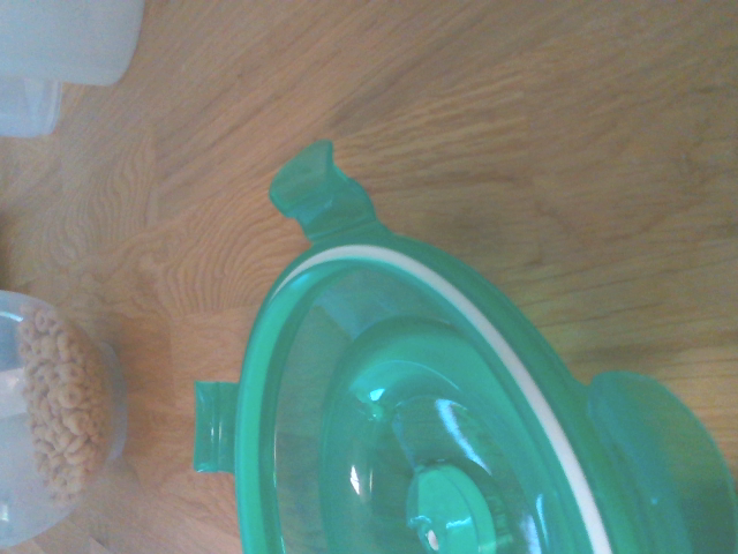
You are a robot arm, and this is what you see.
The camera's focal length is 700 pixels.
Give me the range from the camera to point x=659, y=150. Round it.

Looks like 14 centimeters.

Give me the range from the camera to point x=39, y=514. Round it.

Looks like 38 centimeters.

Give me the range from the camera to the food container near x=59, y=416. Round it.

Looks like 38 centimeters.

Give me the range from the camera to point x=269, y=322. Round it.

Looks like 22 centimeters.

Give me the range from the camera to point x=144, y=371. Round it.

Looks like 39 centimeters.

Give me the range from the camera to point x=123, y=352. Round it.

Looks like 42 centimeters.

